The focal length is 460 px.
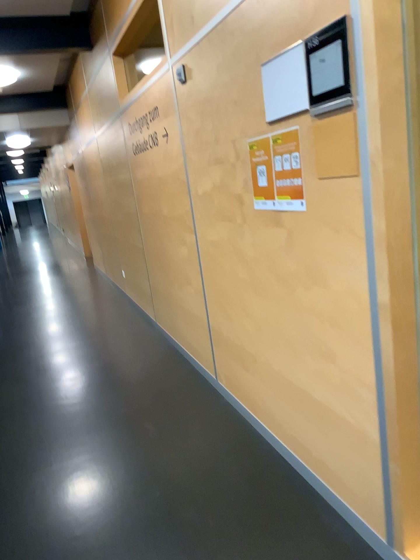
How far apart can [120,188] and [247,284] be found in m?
2.91

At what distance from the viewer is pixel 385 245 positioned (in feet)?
4.41

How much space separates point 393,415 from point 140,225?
3306 millimetres

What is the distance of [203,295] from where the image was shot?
2.98 metres

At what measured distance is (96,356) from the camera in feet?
13.4

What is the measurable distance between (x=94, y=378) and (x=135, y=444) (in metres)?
1.14

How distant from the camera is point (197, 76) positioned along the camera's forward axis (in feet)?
7.86

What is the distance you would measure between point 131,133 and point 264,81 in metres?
2.23

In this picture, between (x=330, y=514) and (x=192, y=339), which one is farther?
(x=192, y=339)

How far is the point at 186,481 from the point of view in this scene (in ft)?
7.31

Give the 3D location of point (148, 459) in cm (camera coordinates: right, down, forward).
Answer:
(-32, 98, 245)

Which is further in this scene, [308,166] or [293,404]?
[293,404]

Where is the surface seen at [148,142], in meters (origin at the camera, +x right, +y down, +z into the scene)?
(-0.45, -0.97, 3.44)

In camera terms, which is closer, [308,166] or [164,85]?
[308,166]

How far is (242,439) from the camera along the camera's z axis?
2.52 metres

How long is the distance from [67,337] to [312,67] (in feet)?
13.0

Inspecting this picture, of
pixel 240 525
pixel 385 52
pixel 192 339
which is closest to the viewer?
pixel 385 52

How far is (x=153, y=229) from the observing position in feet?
12.8

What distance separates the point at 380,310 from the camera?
140 cm

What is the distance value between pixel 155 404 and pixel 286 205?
1.81m

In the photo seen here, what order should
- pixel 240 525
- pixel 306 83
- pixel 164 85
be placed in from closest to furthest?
pixel 306 83, pixel 240 525, pixel 164 85

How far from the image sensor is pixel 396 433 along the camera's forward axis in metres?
1.46

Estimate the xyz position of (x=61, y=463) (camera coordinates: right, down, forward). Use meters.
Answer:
(-0.80, 1.03, 2.52)
